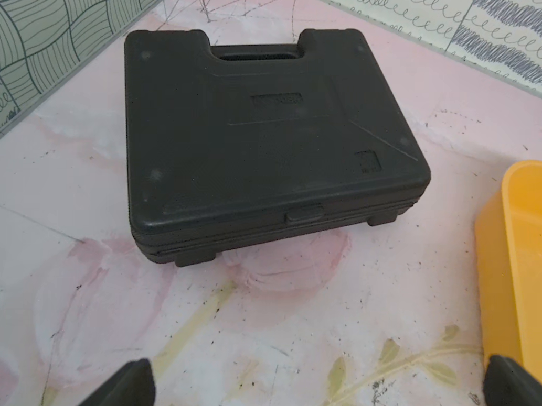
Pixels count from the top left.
Operator: Work out how far the spot at (479, 349) is from the camera's viewpoint. (Unit: inches) A rough figure will do. Just the number.
Robot: 11
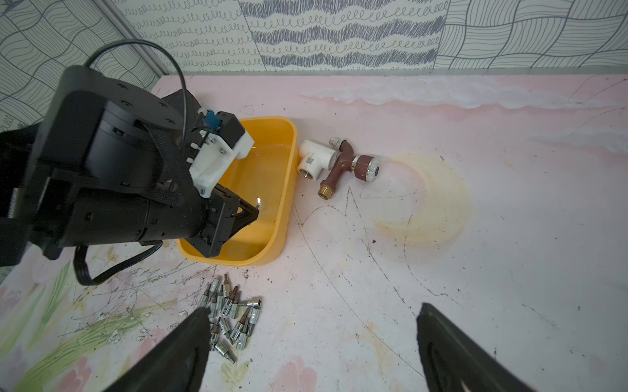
Operator: Work out how far the spot at (523, 234) is from the camera's viewpoint. (Unit: inches) A rough figure will do. Just the number.
Robot: 11
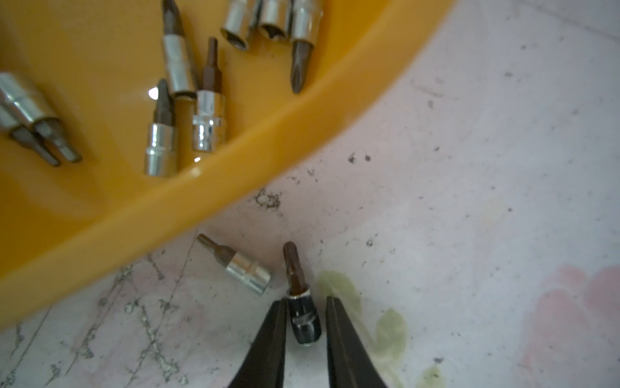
Operator: Work out how far the spot at (561, 91) is from the camera's viewpoint. (Unit: inches) A rough figure will do. Just the number.
Robot: 3
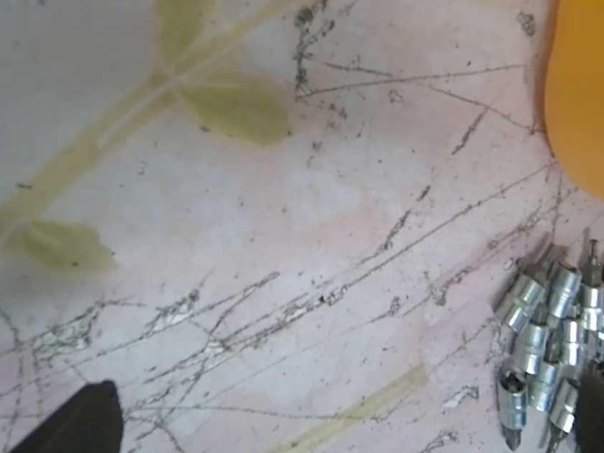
Operator: Work out how far the spot at (58, 443) is from the camera's viewpoint. (Unit: inches) A rough figure will do. Just the number.
Robot: 3
